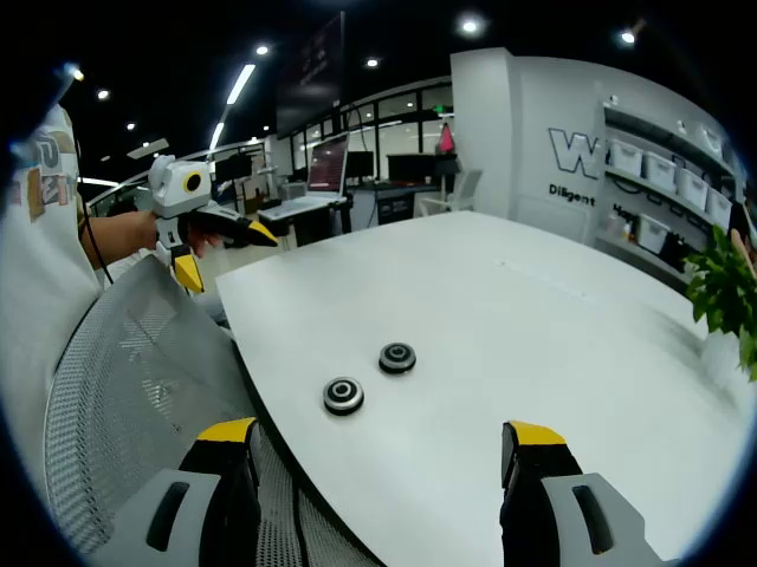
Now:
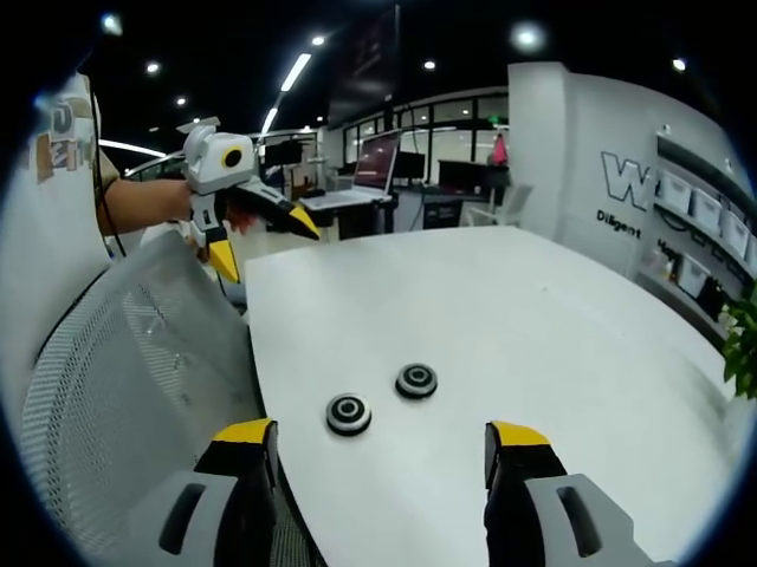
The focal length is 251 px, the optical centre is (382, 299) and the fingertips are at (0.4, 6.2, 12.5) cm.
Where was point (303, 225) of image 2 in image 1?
[264, 236]
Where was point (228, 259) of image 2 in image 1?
[193, 271]
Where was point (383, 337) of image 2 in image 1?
[360, 324]
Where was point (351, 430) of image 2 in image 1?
[348, 409]
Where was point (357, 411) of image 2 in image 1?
[350, 391]
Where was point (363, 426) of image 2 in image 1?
[357, 404]
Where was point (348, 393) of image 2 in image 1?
[340, 377]
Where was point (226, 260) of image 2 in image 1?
[191, 272]
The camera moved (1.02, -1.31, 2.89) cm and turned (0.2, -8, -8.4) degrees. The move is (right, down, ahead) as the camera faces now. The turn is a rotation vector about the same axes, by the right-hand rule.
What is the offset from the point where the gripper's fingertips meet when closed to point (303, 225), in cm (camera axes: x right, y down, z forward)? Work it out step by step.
Same point in image 1: (264, 236)
Lens distortion: too large to triangulate
Estimated depth ≈ 26.8 cm
Right of the camera ≈ -9.0 cm
Down from the camera ≈ -8.5 cm
From the fingertips = (right, down, depth) − fingertips = (-9.0, -8.5, 26.8) − (0.4, 6.2, 12.5) = (-9.4, -14.7, 14.3) cm
Is that point where the fingertips would close? no
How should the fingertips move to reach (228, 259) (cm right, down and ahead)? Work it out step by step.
Same point in image 1: (193, 271)
Lens distortion: too large to triangulate
Estimated depth ≈ 21.4 cm
Right of the camera ≈ -15.2 cm
Down from the camera ≈ -4.0 cm
From the fingertips = (right, down, depth) − fingertips = (-15.2, -4.0, 21.4) − (0.4, 6.2, 12.5) = (-15.6, -10.2, 8.9) cm
Is that point where the fingertips would close? no
